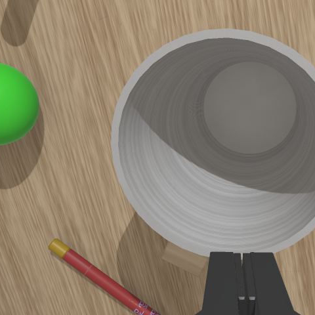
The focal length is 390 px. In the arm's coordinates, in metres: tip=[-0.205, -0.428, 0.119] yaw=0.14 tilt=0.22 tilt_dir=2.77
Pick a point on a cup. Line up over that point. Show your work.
Cup: pixel (229, 143)
Where the gripper would land: (261, 172)
Error right in the image ≈ -0.023 m
Error up in the image ≈ 0.007 m
Image right, in the arm's axes = (cos(yaw), sin(yaw)) = (cos(0.14), sin(0.14)) = (0.990, 0.140)
Image up, in the arm's axes = (-sin(yaw), cos(yaw)) = (-0.140, 0.990)
Move = error right · image right + error up · image up = -0.023 · (0.990, 0.140) + 0.007 · (-0.140, 0.990) = (-0.024, 0.004) m
New position = tip + move = (-0.205, -0.428) + (-0.024, 0.004) = (-0.229, -0.424) m
Distance to move = √((-0.024)² + 0.004²) = 0.024 m
Lined up before the move (within 0.02 m)? 0.024 ≥ 0.02, so no
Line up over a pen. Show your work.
Pen: pixel (100, 278)
Where the gripper would land: (261, 172)
Error right in the image ≈ -0.116 m
Error up in the image ≈ -0.102 m
Image right, in the arm's axes = (cos(yaw), sin(yaw)) = (cos(0.14), sin(0.14)) = (0.990, 0.140)
Image up, in the arm's axes = (-sin(yaw), cos(yaw)) = (-0.140, 0.990)
Move = error right · image right + error up · image up = -0.116 · (0.990, 0.140) + (-0.102) · (-0.140, 0.990) = (-0.101, -0.117) m
New position = tip + move = (-0.205, -0.428) + (-0.101, -0.117) = (-0.306, -0.545) m
Distance to move = √((-0.101)² + (-0.117)²) = 0.155 m
Lined up before the move (within 0.02 m)? 0.155 ≥ 0.02, so no
